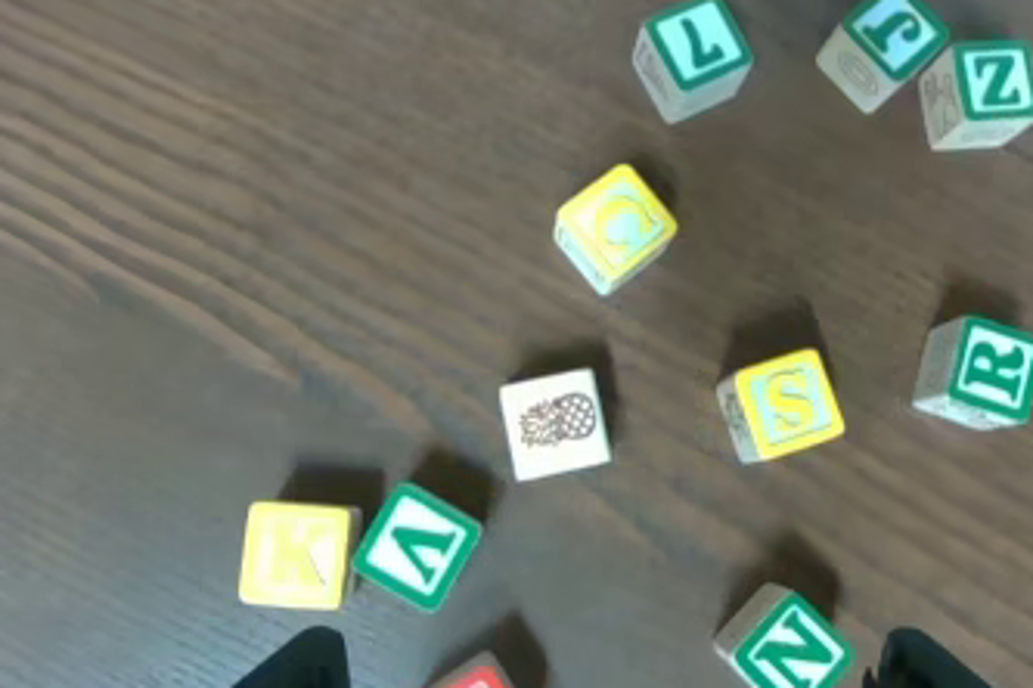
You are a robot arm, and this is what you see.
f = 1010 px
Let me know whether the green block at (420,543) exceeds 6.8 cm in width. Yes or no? No.
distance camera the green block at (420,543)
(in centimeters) About 31 cm.
